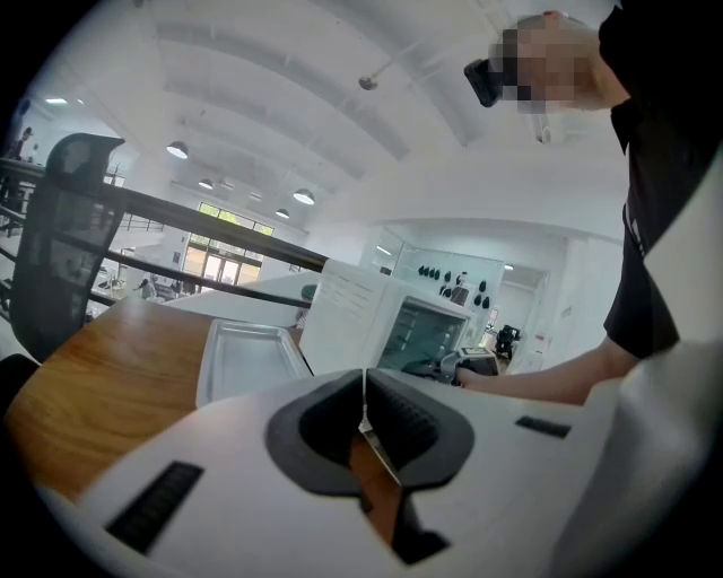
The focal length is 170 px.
**Estimate depth: pixel (455, 146). Round it.**
~7 ft

**How far is pixel (375, 175) from where the picture was taken? Round it.**
~13 ft

**need distance pixel (434, 348) to pixel (375, 175)
Round it.**
~15 ft

**How far would I have to move to get from pixel (488, 361) to pixel (305, 155) in a straight line? Round it.**
~17 ft

**What's the distance from my viewpoint to pixel (296, 278)? Round it.**
~7 ft

**whether pixel (301, 147) is farther from the viewer than pixel (488, 361)
True or false?**
True

**Checking: how far is pixel (305, 155) from my camera right now? Round it.**
~12 ft

